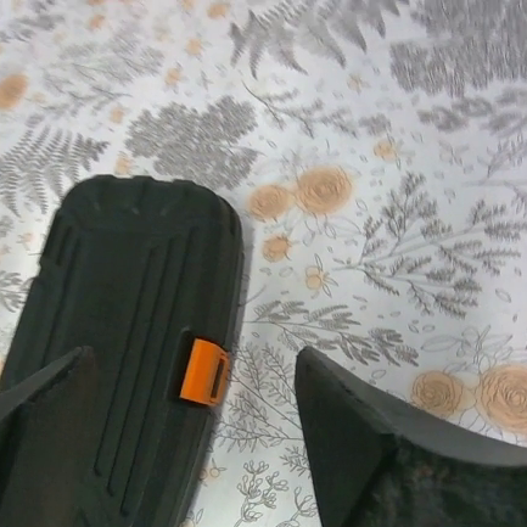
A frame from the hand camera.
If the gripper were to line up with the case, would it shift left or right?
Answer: left
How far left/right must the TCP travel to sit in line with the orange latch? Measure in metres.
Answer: right 0.007 m
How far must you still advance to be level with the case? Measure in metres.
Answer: 0.122 m
